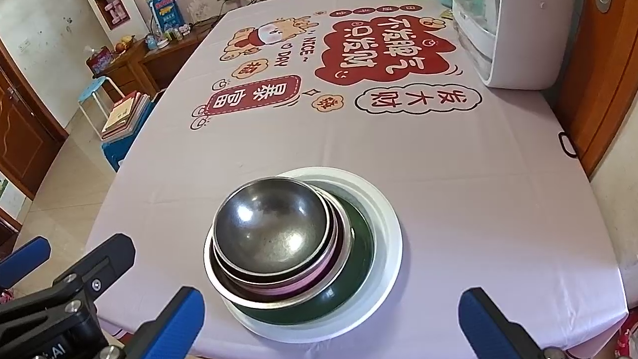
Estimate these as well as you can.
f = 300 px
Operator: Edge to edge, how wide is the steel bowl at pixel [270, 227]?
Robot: roughly 11.1 cm
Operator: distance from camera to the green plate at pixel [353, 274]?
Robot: roughly 28.3 cm
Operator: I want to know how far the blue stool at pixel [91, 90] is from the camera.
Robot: roughly 172.7 cm
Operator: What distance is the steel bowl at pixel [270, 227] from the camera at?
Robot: roughly 27.4 cm
